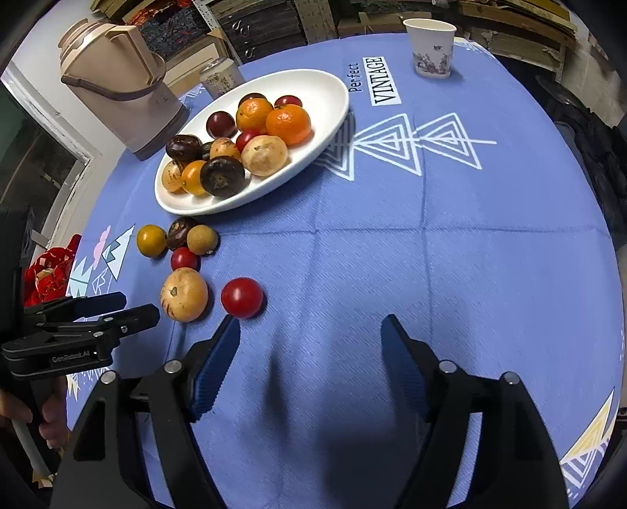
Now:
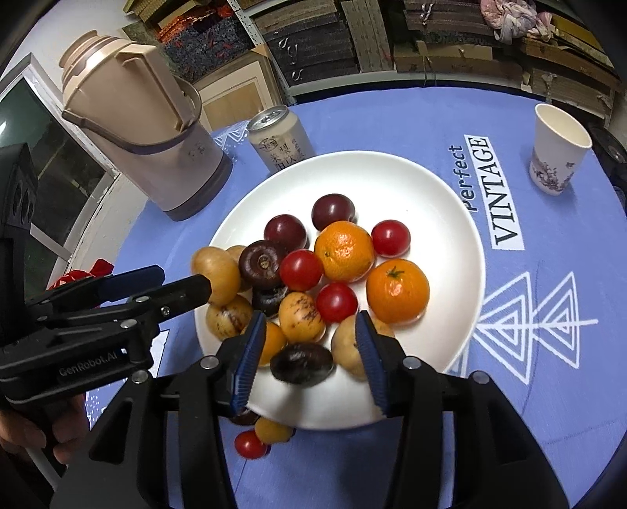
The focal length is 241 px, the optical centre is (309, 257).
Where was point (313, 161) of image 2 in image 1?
[244, 85]
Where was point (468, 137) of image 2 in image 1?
[366, 58]
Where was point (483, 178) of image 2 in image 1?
[371, 76]
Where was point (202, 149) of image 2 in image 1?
[166, 99]
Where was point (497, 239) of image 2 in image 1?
[376, 101]
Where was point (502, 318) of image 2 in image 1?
[382, 137]
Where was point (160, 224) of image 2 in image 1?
[129, 169]
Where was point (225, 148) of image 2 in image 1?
[184, 103]
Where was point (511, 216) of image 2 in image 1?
[391, 89]
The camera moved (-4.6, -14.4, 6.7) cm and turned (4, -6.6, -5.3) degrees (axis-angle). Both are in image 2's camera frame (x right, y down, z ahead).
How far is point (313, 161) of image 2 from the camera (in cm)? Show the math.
In image 1: (244, 85)
Lens distortion: too large to triangulate
Depth by eye ~ 25.2 cm
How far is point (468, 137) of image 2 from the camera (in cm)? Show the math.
In image 1: (366, 58)
Lens distortion: too large to triangulate
Depth by eye ~ 23.0 cm
